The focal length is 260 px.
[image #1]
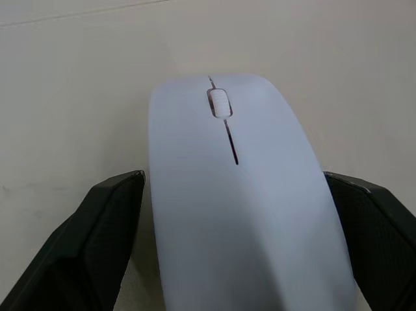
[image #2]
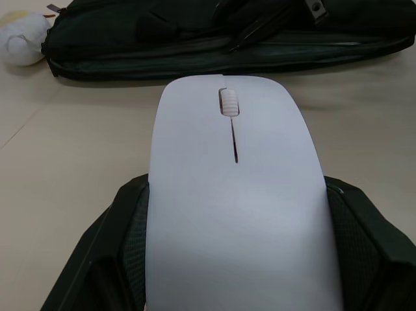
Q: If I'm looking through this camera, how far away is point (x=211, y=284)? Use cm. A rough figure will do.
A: 7 cm or so.
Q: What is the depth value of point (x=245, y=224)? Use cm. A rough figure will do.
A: Roughly 7 cm.
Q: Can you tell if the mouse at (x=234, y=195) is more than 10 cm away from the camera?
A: no
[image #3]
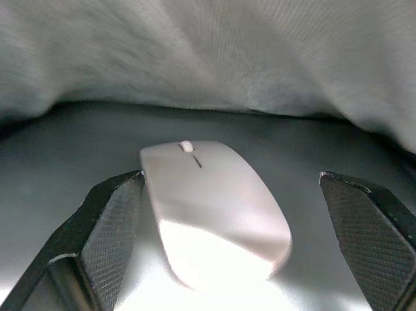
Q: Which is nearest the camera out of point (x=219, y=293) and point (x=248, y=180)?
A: Pretty sure it's point (x=219, y=293).
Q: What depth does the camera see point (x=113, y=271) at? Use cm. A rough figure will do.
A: About 7 cm from the camera.
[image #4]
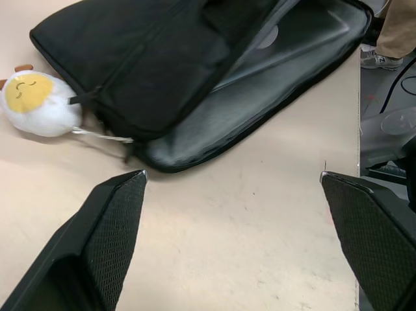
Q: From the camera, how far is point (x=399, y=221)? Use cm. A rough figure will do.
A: 6 cm or so.
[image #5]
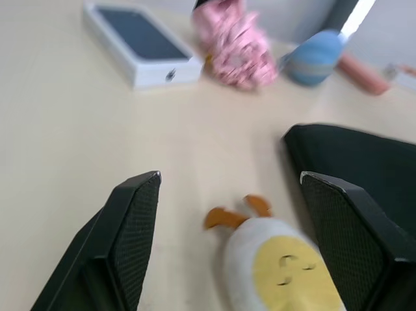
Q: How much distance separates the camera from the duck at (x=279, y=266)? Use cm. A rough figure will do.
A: Roughly 13 cm.
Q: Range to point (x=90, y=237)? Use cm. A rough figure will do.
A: About 6 cm from the camera.
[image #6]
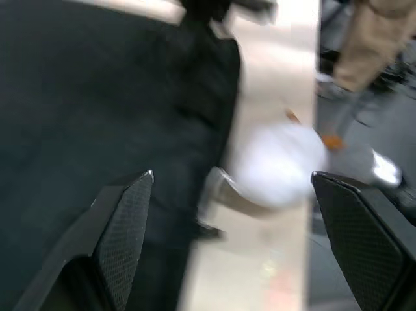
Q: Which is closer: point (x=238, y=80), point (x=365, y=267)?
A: Should be point (x=365, y=267).
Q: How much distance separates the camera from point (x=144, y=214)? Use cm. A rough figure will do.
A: Roughly 9 cm from the viewpoint.
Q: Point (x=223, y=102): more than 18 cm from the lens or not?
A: yes
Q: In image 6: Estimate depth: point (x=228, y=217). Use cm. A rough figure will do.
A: I'd estimate 19 cm.
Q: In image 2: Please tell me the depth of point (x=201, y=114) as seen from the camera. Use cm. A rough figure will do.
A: That's 10 cm.
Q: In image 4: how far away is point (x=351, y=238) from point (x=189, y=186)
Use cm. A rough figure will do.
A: Around 17 cm, point to point.
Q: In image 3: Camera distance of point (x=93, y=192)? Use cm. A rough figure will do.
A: Estimated at 7 cm.
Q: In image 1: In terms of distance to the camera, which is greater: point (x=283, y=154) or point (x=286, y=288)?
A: Point (x=283, y=154) is further.
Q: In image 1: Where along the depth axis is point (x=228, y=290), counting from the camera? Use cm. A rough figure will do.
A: Roughly 6 cm.
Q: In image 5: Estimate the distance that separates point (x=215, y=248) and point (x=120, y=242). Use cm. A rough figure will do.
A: 12 cm
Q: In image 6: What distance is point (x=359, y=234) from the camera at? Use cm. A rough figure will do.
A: That's 7 cm.
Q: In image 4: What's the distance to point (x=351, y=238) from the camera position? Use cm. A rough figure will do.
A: Depth: 8 cm.
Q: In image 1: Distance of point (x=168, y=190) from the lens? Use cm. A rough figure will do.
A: About 8 cm.
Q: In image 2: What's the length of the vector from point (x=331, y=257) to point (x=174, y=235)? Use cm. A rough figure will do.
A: Roughly 4 cm in a straight line.
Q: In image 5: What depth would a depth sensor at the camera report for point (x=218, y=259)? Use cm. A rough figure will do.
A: About 17 cm.
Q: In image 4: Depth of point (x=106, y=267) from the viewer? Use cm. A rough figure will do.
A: Estimated at 7 cm.
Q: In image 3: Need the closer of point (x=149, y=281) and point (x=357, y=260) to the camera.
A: point (x=357, y=260)
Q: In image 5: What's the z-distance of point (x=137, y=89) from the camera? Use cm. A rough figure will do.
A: Around 29 cm.
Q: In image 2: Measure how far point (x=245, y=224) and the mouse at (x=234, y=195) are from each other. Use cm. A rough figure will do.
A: 1 cm or so.
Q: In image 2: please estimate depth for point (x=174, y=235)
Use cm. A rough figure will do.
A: Depth: 7 cm.
